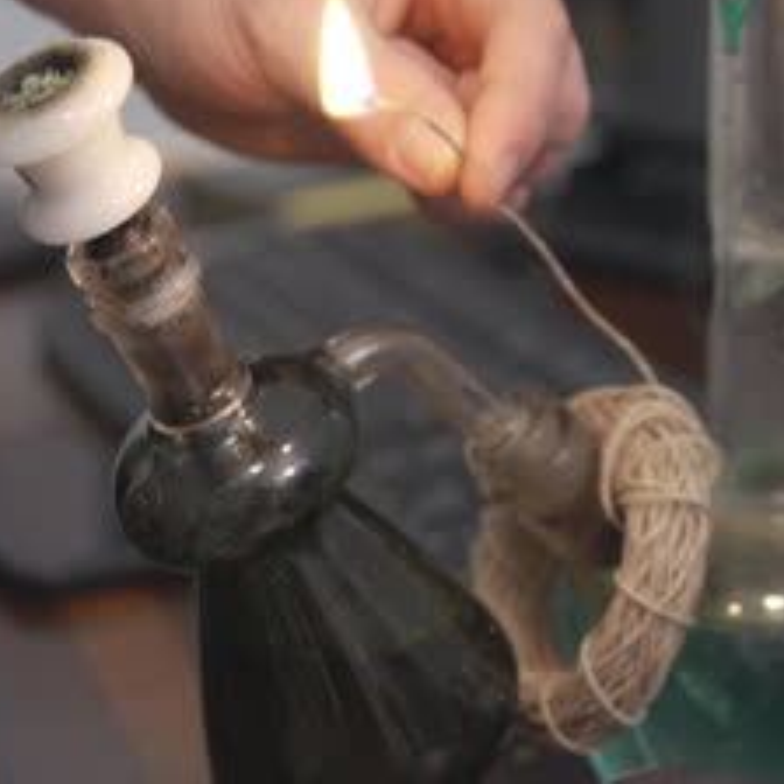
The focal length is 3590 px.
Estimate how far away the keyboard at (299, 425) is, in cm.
118.0
